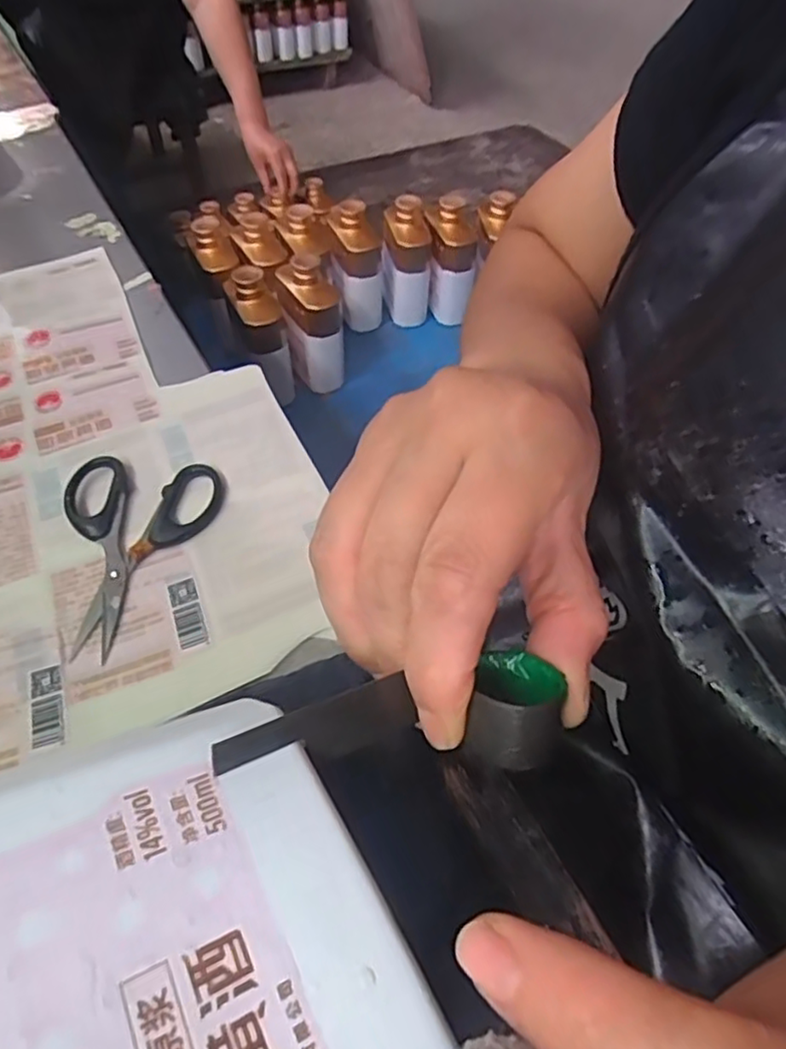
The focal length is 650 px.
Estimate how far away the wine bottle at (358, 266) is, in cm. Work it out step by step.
Edges: (350, 199), (364, 332)
Physical span ≈ 20.9 cm
Apparent span = √((364 − 350)² + (332 − 199)²) = 134 px
Distance = focal length × physical span ÷ apparent span = 650 × 20.9 ÷ 134 = 101.4 cm
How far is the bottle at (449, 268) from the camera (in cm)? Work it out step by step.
Edges: (451, 193), (455, 327)
Physical span ≈ 21.0 cm
Apparent span = √((455 − 451)² + (327 − 193)²) = 134 px
Distance = focal length × physical span ÷ apparent span = 650 × 21.0 ÷ 134 = 101.9 cm
